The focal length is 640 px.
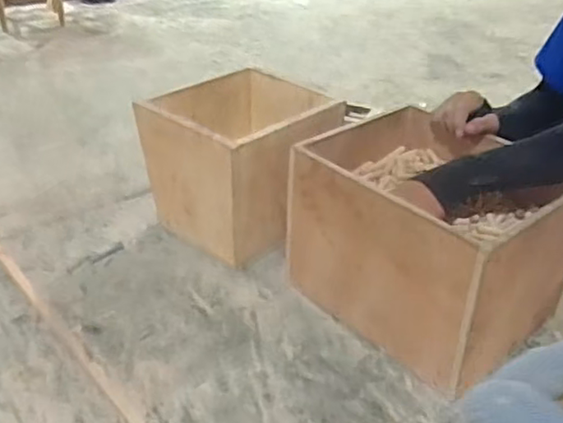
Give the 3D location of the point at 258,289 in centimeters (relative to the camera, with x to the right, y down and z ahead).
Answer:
(-3.6, 12.1, 100.8)

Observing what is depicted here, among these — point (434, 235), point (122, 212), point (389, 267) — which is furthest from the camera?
point (122, 212)

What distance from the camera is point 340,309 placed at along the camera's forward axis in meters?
0.936

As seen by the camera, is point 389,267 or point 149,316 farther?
point 149,316

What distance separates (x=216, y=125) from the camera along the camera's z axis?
117.6cm

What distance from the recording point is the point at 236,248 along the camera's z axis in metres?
1.021

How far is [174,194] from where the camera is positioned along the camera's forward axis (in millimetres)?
1064

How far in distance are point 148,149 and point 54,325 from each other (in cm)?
31.5

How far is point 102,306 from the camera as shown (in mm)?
962

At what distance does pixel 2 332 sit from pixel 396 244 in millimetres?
558

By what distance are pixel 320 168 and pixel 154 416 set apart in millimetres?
380

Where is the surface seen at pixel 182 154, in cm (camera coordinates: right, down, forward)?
(-15.4, -8.8, 100.3)

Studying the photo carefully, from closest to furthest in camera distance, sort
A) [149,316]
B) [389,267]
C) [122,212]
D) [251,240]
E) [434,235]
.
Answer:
[434,235] < [389,267] < [149,316] < [251,240] < [122,212]

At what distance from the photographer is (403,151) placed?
41.00 inches

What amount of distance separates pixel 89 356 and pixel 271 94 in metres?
0.548

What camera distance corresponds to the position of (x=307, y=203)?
3.012ft

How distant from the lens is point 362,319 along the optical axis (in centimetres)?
91.2

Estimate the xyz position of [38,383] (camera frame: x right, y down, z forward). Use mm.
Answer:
(-309, 218, 831)

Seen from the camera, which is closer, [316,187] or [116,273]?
[316,187]

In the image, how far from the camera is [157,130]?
101.8 cm

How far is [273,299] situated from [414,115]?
14.52 inches

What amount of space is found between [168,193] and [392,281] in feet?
1.401

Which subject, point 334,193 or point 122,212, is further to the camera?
point 122,212
